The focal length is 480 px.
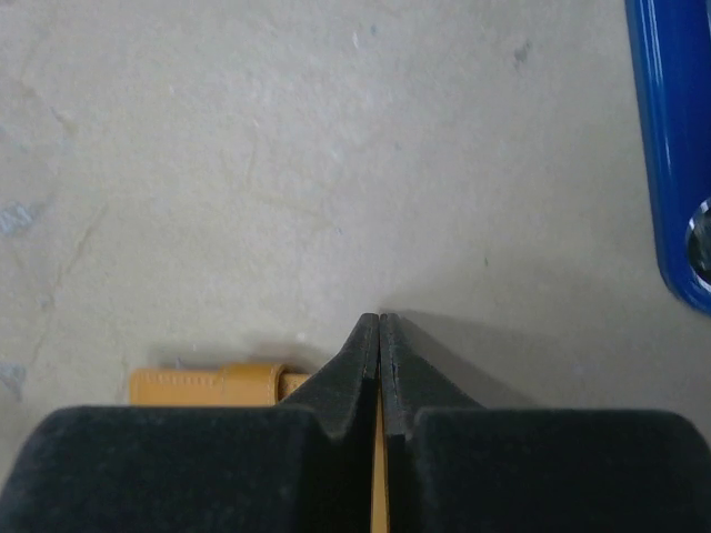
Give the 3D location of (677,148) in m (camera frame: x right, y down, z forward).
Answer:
(0.078, -0.029, 0.112)

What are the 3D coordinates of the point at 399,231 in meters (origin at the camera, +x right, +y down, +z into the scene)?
(0.013, -0.010, 0.145)

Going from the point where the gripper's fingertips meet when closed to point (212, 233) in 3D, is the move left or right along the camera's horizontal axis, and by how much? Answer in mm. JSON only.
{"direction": "left", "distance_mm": 55}

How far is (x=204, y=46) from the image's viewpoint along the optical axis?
0.153 metres

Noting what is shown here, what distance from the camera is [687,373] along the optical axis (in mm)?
128

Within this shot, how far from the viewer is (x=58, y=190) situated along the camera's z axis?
18.2cm

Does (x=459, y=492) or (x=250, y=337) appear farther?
(x=250, y=337)

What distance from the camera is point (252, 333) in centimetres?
16.9

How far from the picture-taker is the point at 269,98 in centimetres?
15.0

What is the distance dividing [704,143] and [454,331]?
0.081 metres

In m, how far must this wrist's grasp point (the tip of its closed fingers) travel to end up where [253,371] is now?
0.045

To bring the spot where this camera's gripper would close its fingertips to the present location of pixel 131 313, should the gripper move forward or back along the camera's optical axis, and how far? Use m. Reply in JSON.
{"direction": "forward", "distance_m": 0.034}

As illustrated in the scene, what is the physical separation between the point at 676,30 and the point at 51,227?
208mm

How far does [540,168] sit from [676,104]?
3.4cm

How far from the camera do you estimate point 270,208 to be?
0.515 ft

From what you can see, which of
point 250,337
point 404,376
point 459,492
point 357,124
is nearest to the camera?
point 459,492

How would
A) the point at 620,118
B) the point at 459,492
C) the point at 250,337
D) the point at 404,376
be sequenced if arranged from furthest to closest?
the point at 250,337
the point at 620,118
the point at 404,376
the point at 459,492

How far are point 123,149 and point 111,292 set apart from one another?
0.174 feet

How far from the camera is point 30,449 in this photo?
3.5 centimetres

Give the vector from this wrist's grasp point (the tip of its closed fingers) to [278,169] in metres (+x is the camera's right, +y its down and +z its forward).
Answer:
(-0.032, -0.048, 0.004)

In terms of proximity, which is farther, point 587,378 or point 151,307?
point 151,307

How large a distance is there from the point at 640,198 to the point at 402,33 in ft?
0.258

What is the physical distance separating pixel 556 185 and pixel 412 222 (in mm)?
41

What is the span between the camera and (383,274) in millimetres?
150

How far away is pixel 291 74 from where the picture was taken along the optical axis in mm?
146

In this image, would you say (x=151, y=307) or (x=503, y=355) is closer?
(x=503, y=355)

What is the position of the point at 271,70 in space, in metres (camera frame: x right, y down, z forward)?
(-0.025, -0.059, 0.148)
